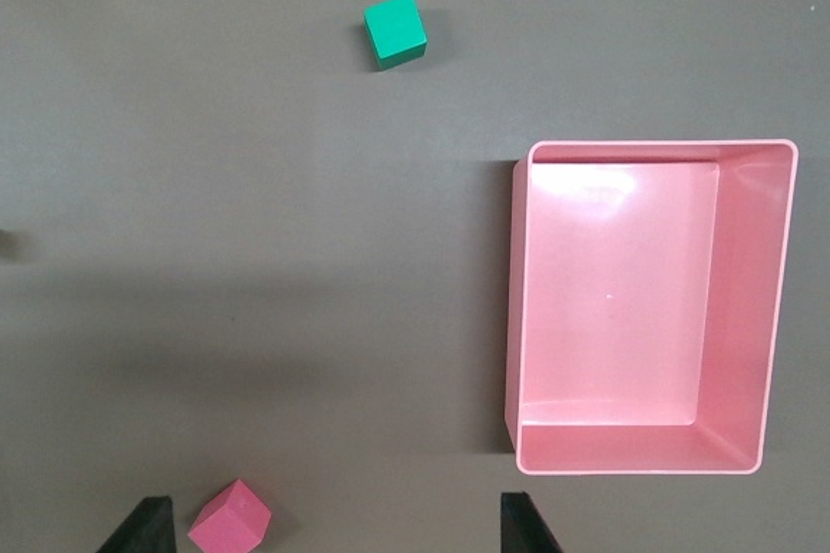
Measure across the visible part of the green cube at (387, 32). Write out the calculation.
Actual size ≈ 5.1 cm
Edges: (370, 39), (420, 22)
Apparent size = √((420 − 370)² + (39 − 22)²) = 53 px
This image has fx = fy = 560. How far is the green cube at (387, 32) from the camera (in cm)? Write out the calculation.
Depth = focal length × actual size ÷ apparent size = 560 × 5.1 ÷ 53 = 53.9 cm
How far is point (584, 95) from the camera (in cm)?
58.5
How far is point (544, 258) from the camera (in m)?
0.615
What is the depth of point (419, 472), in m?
0.662
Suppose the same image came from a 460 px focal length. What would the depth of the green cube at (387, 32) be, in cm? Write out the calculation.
Depth = focal length × actual size ÷ apparent size = 460 × 5.1 ÷ 53 = 44.3 cm
